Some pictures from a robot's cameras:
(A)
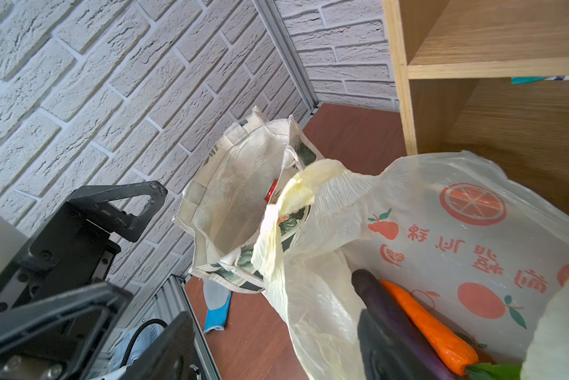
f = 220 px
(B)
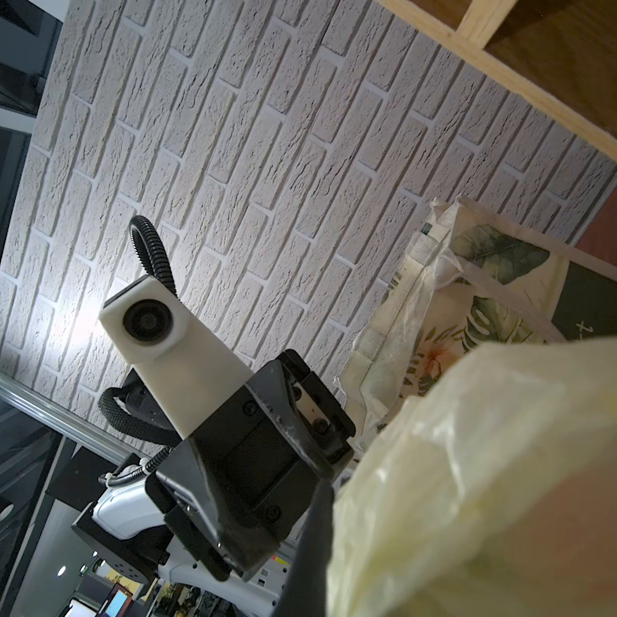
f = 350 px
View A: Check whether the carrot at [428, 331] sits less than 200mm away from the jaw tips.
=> No
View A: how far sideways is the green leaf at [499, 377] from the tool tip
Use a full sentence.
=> Laterally, the green leaf at [499, 377] lies away from the gripper tips by 259mm to the right.
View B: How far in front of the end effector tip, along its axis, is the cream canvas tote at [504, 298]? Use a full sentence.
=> Moving straight along its axis, the tool tip reaches the level of the cream canvas tote at [504, 298] after 180mm.
